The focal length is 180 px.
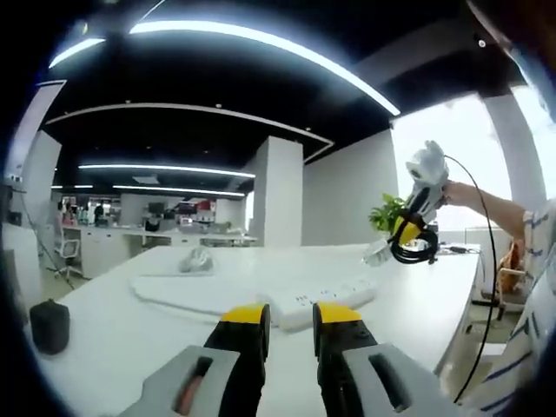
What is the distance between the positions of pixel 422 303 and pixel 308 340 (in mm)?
212

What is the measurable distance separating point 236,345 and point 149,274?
0.320 metres

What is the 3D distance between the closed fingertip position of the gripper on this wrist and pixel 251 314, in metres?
0.038

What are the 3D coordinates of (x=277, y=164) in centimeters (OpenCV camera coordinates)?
(-19.3, -94.6, 300.8)

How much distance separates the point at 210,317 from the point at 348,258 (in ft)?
1.672

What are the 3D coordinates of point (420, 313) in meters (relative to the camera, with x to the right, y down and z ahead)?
(0.194, 0.138, 0.194)

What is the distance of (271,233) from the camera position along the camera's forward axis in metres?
2.945

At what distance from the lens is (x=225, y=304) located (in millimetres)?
226

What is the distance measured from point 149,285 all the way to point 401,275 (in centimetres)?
54.1

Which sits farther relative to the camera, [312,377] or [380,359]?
[312,377]

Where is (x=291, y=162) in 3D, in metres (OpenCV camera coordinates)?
(0.045, -1.030, 3.123)

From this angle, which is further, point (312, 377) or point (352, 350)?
point (312, 377)

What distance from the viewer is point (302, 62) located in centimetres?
143.5

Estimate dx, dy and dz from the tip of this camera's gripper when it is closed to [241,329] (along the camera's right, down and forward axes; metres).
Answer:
(-0.021, 0.004, -0.047)

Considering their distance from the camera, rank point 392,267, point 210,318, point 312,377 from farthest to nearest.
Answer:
point 392,267, point 210,318, point 312,377

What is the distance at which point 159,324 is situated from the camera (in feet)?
0.466

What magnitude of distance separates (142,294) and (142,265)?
15.3 centimetres

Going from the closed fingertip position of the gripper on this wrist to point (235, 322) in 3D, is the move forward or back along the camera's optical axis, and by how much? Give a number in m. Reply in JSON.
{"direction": "back", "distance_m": 0.042}

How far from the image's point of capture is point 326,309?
0.328 feet

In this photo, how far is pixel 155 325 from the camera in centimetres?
13.8

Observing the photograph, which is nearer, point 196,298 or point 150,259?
point 196,298

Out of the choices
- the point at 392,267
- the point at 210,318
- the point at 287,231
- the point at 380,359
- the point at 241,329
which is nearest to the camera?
the point at 380,359

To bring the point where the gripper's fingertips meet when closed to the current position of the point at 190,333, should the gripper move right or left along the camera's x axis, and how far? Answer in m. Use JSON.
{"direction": "left", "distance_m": 0.101}

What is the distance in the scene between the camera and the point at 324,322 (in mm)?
87

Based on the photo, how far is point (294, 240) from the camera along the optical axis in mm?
3124

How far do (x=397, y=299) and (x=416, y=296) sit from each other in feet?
0.153

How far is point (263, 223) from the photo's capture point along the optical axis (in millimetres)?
2935
